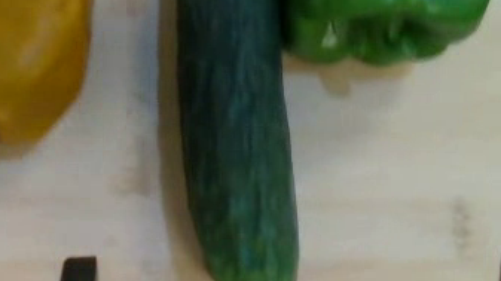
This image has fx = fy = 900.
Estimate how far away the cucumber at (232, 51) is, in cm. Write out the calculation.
True span ~ 3.6 cm
Endpoints: (177, 55), (280, 49)
Span in the image = sqrt((280 - 177)**2 + (55 - 49)**2) = 103 px
Depth = focal length * true span / span in the image = 900 * 3.6 / 103 = 31.5 cm
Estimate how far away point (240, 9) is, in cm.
31.7
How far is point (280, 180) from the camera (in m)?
0.301
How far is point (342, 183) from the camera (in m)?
0.343
